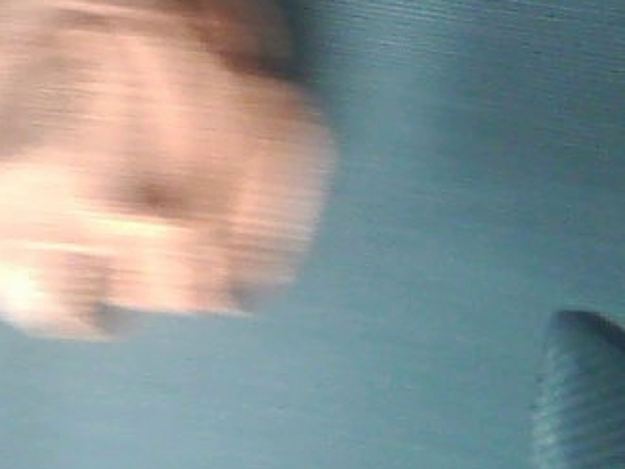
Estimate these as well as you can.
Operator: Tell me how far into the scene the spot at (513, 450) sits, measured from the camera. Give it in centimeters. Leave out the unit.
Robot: 22.6
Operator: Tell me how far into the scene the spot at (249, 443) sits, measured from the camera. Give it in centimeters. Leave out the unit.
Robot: 26.0
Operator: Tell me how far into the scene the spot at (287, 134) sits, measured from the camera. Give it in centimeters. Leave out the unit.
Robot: 22.7
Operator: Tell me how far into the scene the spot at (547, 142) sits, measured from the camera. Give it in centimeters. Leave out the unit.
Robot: 20.5
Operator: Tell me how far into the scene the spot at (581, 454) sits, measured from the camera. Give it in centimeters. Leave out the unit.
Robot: 11.4
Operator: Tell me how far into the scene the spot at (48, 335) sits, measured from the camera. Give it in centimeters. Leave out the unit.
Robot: 28.6
